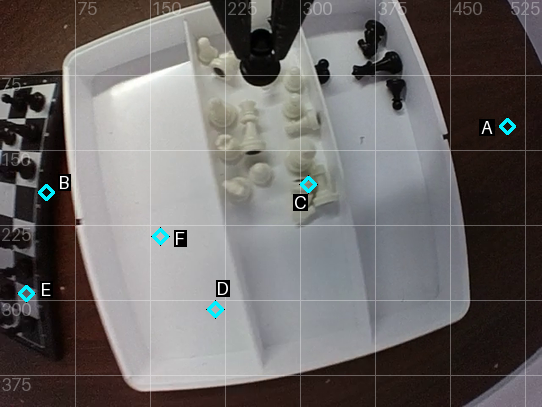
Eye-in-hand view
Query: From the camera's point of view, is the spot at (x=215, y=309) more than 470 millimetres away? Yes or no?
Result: no
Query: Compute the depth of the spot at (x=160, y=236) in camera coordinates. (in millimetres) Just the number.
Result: 209
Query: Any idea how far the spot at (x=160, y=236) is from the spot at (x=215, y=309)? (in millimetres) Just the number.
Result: 71
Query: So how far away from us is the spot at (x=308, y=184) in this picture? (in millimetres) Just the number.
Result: 192
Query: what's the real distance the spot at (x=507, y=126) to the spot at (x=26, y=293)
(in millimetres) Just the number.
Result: 499
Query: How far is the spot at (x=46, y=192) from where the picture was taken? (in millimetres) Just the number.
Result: 198
